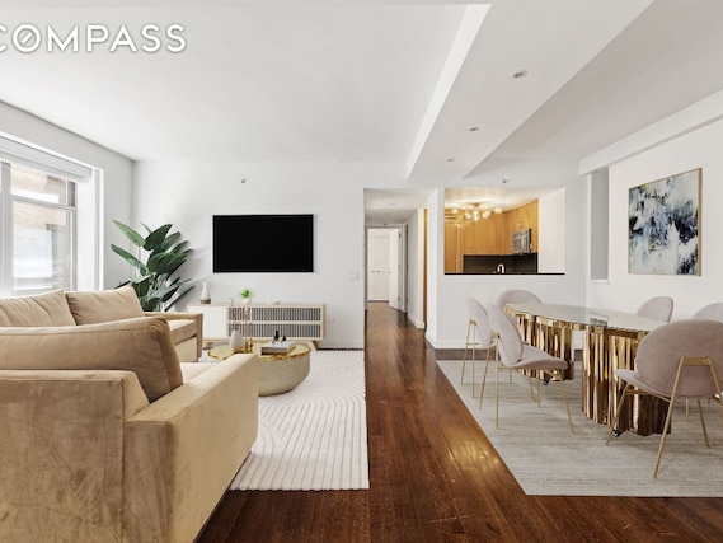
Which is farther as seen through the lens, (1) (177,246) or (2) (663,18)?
(1) (177,246)

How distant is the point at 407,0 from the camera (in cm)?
179

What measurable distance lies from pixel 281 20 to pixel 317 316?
3496 mm

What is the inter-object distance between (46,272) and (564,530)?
541 centimetres

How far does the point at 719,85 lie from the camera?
305 centimetres

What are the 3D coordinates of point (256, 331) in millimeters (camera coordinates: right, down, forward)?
(-1393, 789, 5089)

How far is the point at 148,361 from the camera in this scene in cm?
143

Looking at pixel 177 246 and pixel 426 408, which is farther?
pixel 177 246

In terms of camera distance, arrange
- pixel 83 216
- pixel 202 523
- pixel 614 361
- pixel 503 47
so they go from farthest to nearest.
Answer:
pixel 83 216, pixel 614 361, pixel 503 47, pixel 202 523

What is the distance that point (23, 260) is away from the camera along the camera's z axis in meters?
4.10

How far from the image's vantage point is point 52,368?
4.56 feet

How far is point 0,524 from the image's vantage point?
52.1 inches

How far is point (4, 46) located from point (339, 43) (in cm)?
227

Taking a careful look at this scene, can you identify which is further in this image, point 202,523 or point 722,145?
point 722,145

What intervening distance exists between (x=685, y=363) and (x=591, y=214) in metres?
3.77

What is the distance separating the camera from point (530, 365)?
104 inches

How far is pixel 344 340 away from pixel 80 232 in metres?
3.67

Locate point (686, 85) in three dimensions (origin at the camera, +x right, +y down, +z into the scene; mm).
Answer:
(2585, -1474, 3041)

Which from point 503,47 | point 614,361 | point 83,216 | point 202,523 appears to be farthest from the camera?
point 83,216

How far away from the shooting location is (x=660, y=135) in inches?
150

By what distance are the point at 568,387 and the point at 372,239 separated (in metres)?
8.38

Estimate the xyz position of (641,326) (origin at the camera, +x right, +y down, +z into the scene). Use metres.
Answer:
(1.89, 0.37, 2.59)

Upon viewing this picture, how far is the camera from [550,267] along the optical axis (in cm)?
612
